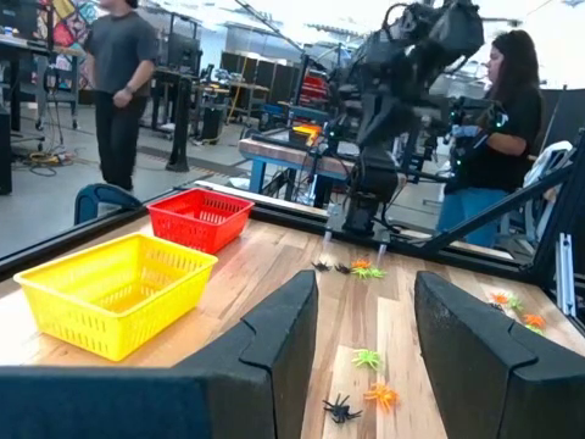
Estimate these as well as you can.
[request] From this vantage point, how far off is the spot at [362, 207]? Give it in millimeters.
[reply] ~749 mm
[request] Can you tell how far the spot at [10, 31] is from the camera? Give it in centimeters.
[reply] ~375.8 cm
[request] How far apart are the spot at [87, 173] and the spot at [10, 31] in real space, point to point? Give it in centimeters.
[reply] ~138.9 cm
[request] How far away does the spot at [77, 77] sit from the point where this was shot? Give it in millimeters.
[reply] ~5225 mm
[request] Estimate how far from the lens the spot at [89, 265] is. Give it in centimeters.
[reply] ~42.8 cm
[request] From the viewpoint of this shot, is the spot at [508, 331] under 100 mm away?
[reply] yes
